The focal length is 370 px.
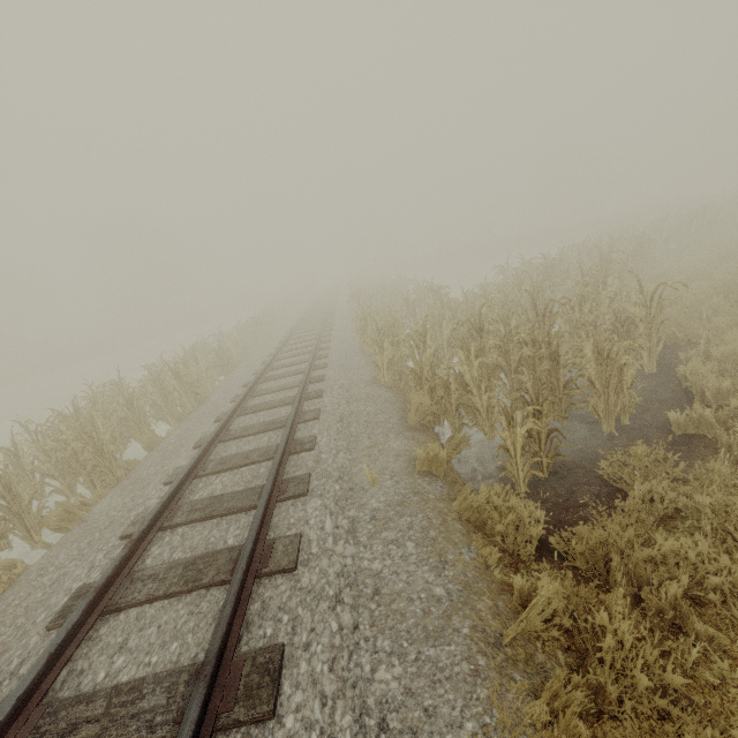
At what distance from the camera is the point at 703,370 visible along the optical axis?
6039 millimetres

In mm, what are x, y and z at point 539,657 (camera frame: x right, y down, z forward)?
(1334, 2266, 2895)

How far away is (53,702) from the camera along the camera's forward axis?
283cm

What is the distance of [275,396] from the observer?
9195 millimetres

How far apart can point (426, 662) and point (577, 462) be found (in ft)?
12.2

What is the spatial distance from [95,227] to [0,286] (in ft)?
43.5

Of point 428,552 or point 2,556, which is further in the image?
point 2,556

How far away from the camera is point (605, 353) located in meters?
5.53

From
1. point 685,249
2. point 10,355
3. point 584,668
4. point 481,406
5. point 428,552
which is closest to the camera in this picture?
point 584,668

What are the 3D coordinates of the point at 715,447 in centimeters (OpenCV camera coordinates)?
(460, 105, 490)

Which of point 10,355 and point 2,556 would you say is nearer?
point 2,556

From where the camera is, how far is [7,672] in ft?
10.7

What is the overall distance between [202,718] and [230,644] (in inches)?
20.4

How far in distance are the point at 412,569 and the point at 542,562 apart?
1454mm

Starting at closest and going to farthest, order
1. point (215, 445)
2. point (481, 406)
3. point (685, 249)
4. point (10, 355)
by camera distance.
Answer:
point (481, 406) → point (215, 445) → point (685, 249) → point (10, 355)

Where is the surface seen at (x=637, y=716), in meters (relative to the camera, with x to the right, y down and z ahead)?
(1.85, 2.40, 2.55)

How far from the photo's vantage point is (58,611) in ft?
12.3

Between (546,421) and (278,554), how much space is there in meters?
3.61

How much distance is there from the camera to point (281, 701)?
2.53m

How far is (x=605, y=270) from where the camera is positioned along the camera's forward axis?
9.48 meters

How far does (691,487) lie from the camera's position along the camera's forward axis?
4.09 m

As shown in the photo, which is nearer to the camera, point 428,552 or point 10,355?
point 428,552

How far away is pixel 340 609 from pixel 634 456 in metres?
3.55
